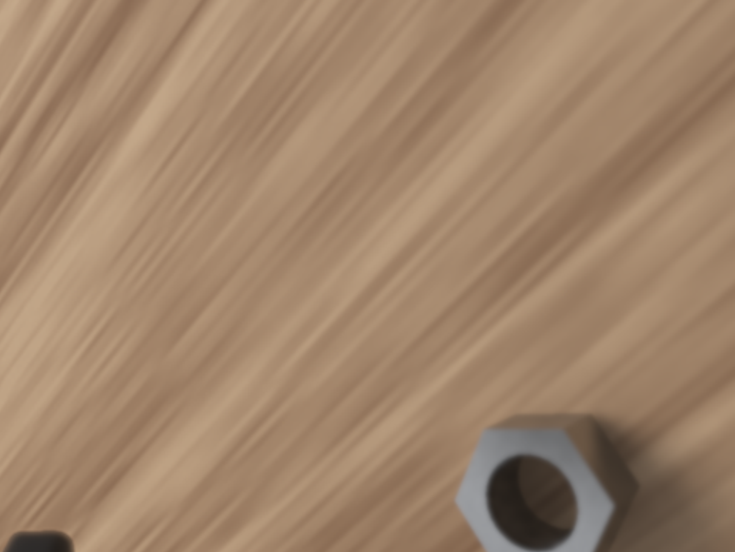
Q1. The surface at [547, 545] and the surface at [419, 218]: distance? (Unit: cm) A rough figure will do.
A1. 4 centimetres

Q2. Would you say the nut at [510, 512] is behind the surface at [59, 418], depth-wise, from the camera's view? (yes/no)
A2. no

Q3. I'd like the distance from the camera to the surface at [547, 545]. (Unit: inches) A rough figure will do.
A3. 5 inches

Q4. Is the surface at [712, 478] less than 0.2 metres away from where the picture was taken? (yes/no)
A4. yes

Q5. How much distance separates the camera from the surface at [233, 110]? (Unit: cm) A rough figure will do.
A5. 14 centimetres

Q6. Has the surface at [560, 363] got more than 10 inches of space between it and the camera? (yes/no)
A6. no

